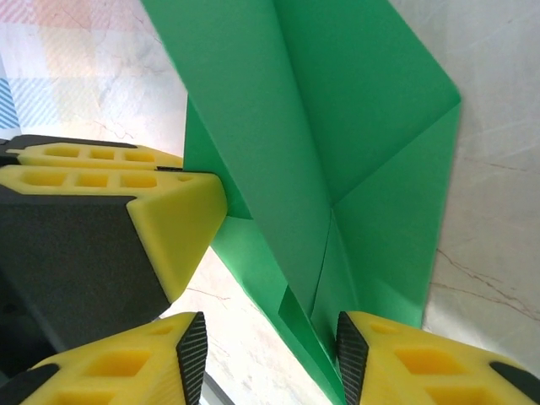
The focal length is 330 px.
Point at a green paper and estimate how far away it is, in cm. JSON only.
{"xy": [323, 111], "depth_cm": 10.2}
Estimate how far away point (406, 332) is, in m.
0.075
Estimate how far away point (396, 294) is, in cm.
10.5
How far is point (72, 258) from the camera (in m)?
0.081
